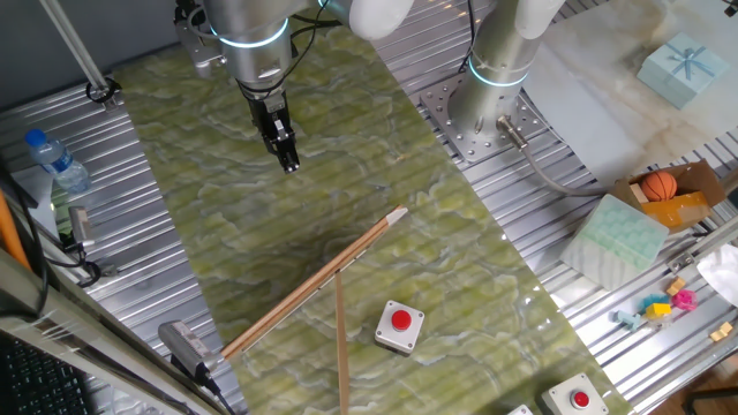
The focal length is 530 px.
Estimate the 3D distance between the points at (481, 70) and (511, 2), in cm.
18.3
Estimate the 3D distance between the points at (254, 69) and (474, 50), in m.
0.525
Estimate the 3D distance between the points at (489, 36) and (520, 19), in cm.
8.9
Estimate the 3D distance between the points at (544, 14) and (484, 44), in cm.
13.0
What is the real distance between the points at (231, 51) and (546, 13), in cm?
55.5
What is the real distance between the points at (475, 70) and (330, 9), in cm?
51.3
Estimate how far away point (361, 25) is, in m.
0.628
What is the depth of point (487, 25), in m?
1.000
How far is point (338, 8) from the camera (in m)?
0.634
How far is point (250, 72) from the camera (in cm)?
72.0
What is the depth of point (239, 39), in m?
0.667
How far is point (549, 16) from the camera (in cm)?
94.5
